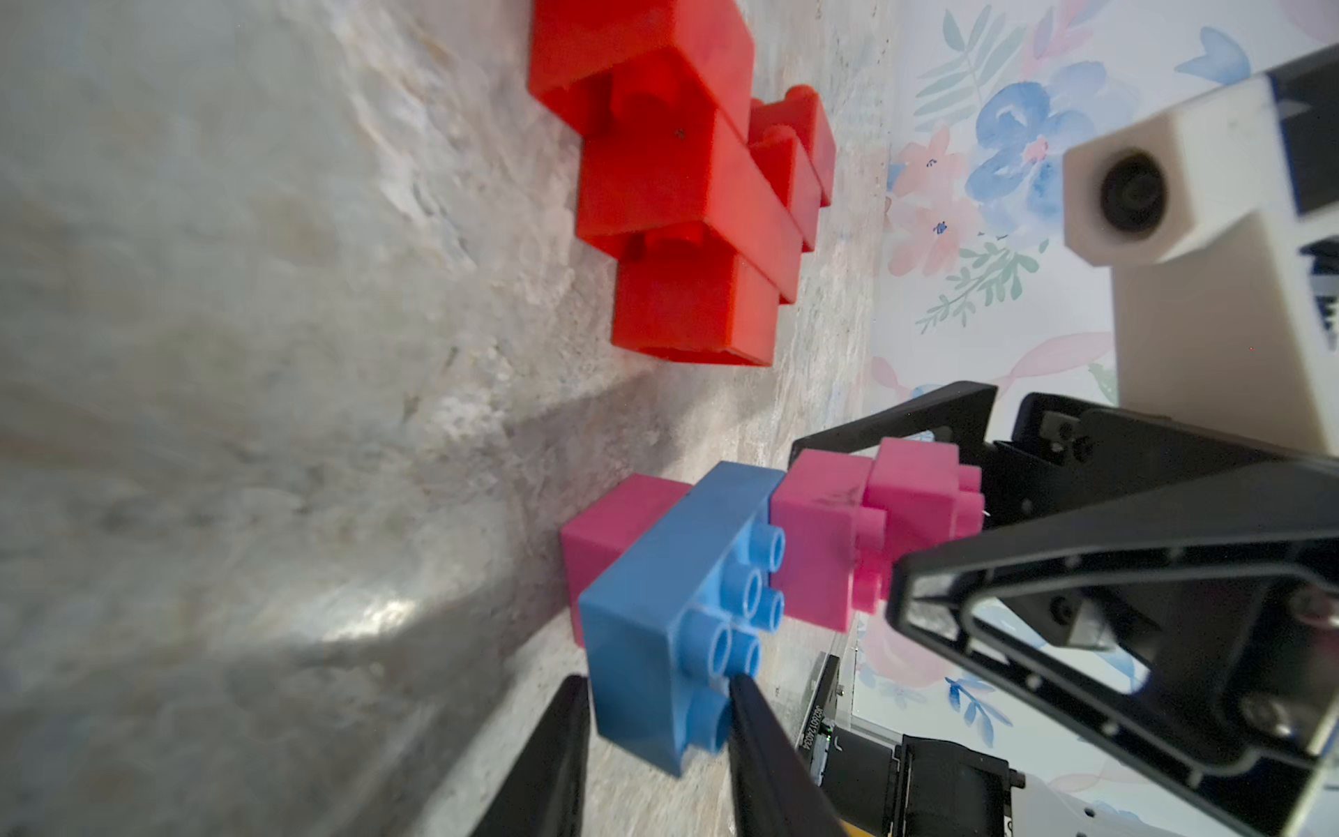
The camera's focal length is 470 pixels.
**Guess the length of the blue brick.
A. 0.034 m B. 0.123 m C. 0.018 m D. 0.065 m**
D. 0.065 m

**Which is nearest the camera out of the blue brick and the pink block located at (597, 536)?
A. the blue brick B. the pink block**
A. the blue brick

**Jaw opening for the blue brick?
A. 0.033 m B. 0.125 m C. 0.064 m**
A. 0.033 m

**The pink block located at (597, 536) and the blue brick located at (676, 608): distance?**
0.029 m

